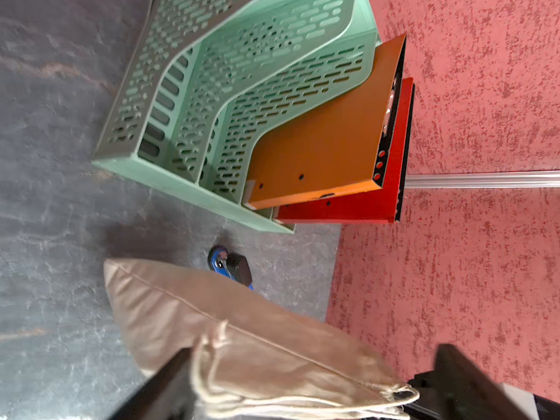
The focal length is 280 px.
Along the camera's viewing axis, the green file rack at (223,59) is 0.426 m out.
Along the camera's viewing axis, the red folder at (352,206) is 0.404 m out.
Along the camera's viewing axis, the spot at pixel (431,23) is 0.444 m out.
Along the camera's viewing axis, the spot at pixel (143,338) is 0.307 m out.
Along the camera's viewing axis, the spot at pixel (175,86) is 0.442 m out.
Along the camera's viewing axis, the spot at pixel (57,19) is 0.331 m out.
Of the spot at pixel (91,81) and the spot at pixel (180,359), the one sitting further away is the spot at pixel (91,81).
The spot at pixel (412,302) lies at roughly 0.814 m from the camera.
